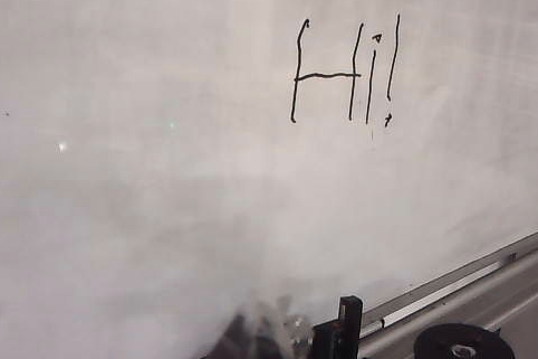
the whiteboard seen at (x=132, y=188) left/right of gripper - Left
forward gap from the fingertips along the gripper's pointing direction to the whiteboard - 225mm
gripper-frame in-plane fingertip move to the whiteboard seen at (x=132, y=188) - Left: 108mm and down: 130mm
